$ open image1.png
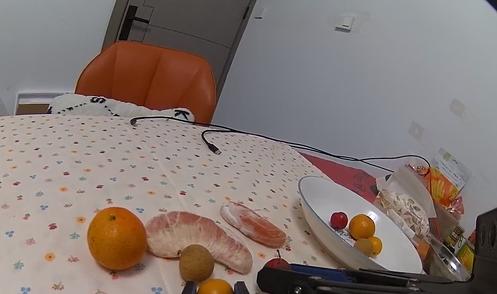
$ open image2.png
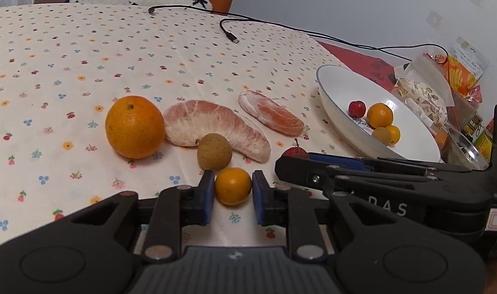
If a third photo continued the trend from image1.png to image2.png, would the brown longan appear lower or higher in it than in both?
higher

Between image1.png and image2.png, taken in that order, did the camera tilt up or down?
down

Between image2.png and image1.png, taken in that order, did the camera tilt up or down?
up

